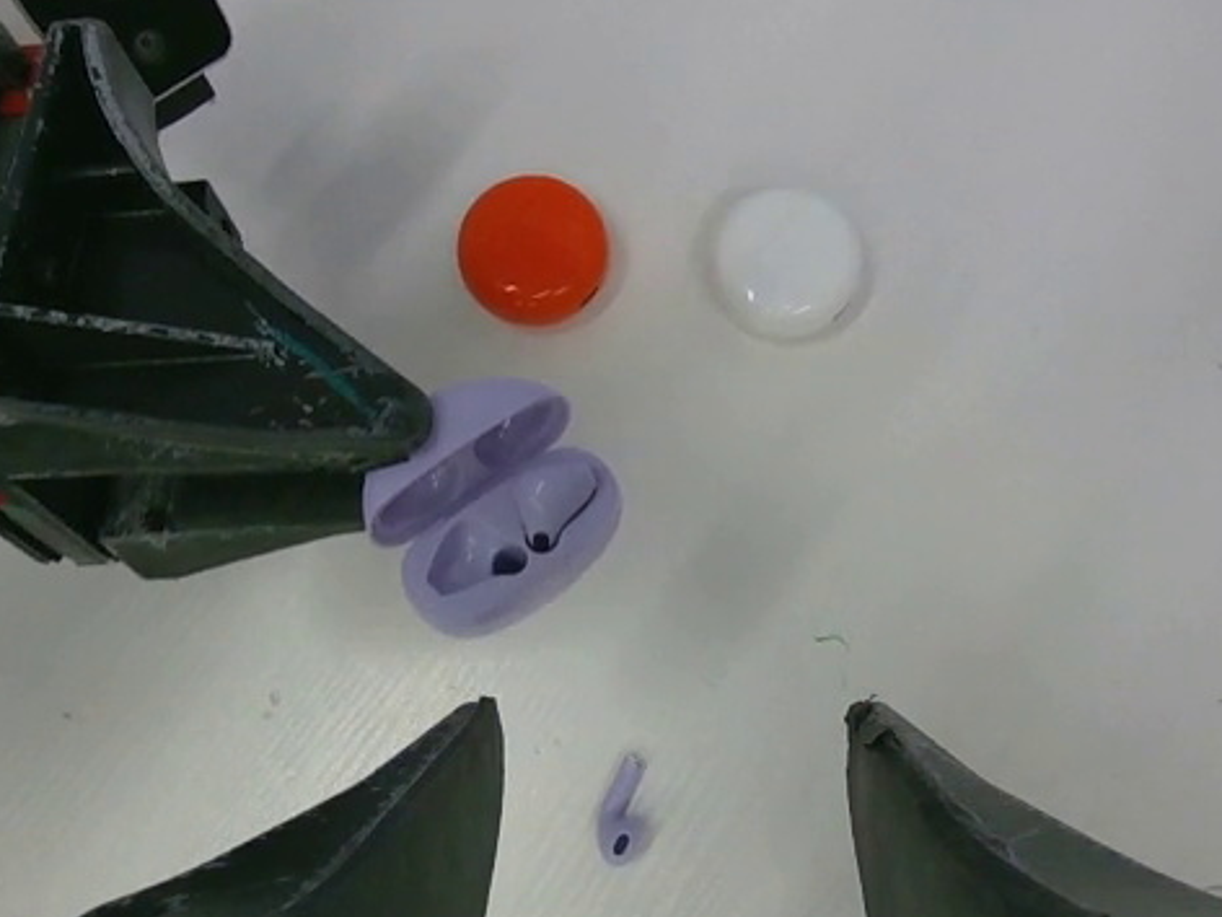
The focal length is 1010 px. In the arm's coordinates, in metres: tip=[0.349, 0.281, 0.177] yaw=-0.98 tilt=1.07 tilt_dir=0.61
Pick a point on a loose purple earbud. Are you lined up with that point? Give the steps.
Loose purple earbud: at (620, 806)
Where the gripper would land if it went straight down: (693, 757)
Gap right in the image ≈ -0.022 m
Gap up in the image ≈ -0.015 m
Image right, in the arm's axes = (cos(yaw), sin(yaw)) = (cos(-0.98), sin(-0.98)) = (0.557, -0.830)
Image up, in the arm's axes = (-sin(yaw), cos(yaw)) = (0.830, 0.557)
Move = gap right × image right + gap up × image up = -0.022 × (0.557, -0.830) + (-0.015) × (0.830, 0.557) = (-0.025, 0.010) m
New position = tip + move = (0.349, 0.281) + (-0.025, 0.010) = (0.324, 0.291) m
Length of the move = √((-0.025)² + 0.010²) = 0.027 m
Lined up (within 0.02 m)? 0.027 ≥ 0.02, so no
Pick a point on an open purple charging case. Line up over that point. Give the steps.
Open purple charging case: at (493, 534)
Where the gripper would land if it went straight down: (693, 757)
Gap right in the image ≈ -0.037 m
Gap up in the image ≈ 0.039 m
Image right, in the arm's axes = (cos(yaw), sin(yaw)) = (cos(-0.98), sin(-0.98)) = (0.557, -0.830)
Image up, in the arm's axes = (-sin(yaw), cos(yaw)) = (0.830, 0.557)
Move = gap right × image right + gap up × image up = -0.037 × (0.557, -0.830) + 0.039 × (0.830, 0.557) = (0.012, 0.052) m
New position = tip + move = (0.349, 0.281) + (0.012, 0.052) = (0.361, 0.333) m
Length of the move = √(0.012² + 0.052²) = 0.053 m
Lined up before the move (within 0.02 m)? 0.053 ≥ 0.02, so no
